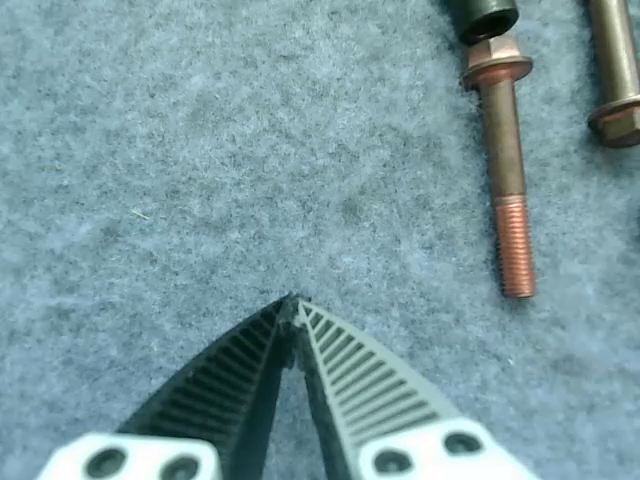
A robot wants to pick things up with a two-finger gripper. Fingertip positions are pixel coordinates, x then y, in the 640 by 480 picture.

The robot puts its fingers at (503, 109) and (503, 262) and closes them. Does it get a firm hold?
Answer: No

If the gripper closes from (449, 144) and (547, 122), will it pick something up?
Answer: Yes

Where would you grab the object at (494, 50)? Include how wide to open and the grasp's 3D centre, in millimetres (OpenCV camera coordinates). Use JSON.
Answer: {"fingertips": [[447, 182], [556, 161]], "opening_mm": 33, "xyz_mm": [55, -20, 136]}

